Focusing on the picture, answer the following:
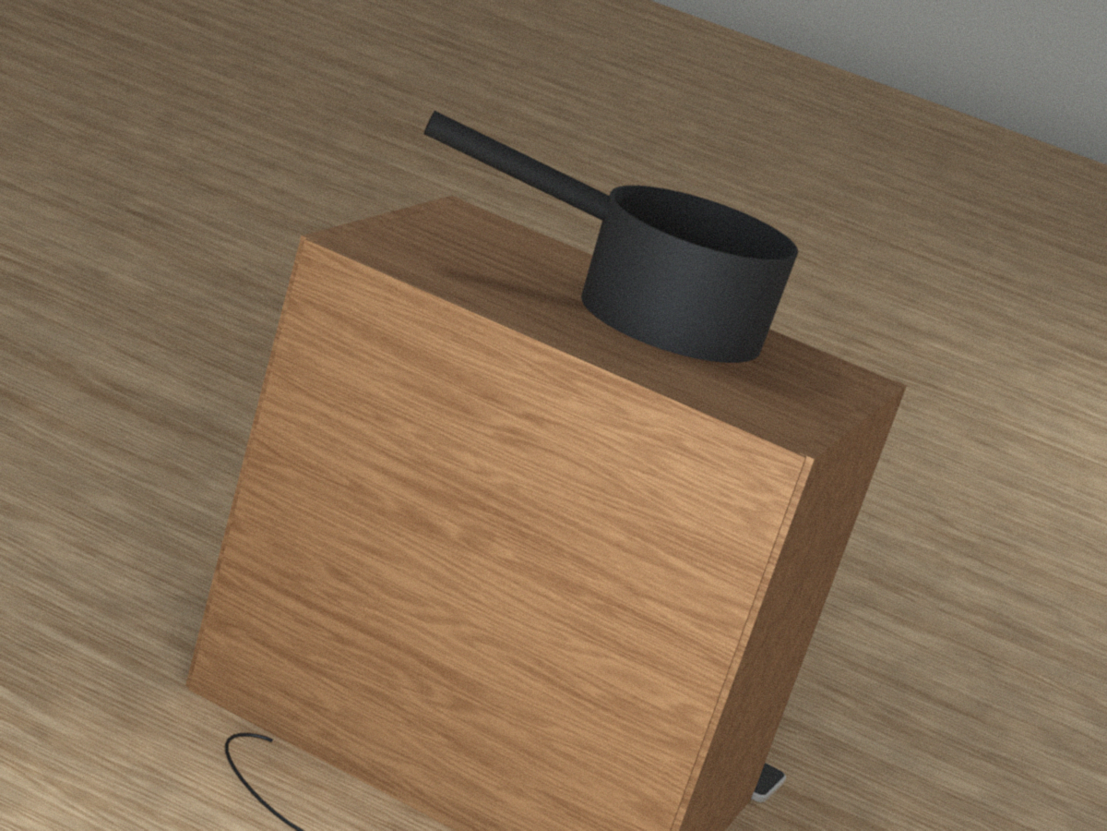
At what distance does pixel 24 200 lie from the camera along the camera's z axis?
298.1 centimetres

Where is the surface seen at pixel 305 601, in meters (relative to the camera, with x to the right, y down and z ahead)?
(-0.217, 0.163, 1.804)

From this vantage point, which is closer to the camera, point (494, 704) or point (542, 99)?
point (494, 704)

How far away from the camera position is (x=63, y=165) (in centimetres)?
318.3

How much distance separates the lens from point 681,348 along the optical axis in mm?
1728

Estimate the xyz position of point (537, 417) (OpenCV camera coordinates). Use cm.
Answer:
(-1.3, 0.2, 167.2)

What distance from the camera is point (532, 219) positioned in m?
3.677

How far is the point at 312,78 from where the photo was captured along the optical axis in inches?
164.40

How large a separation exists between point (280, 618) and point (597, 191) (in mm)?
466

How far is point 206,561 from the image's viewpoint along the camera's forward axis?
2.117 metres

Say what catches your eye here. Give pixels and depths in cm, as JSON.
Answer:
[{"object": "pot", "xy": [656, 265], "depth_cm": 171.0}]

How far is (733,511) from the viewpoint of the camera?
1619 mm

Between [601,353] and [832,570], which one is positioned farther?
[832,570]

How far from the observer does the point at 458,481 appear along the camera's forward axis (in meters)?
1.715

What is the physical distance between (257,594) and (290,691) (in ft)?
0.300

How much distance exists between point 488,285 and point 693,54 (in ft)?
13.373

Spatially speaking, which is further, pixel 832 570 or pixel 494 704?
pixel 832 570

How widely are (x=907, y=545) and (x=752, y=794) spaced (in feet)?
2.699
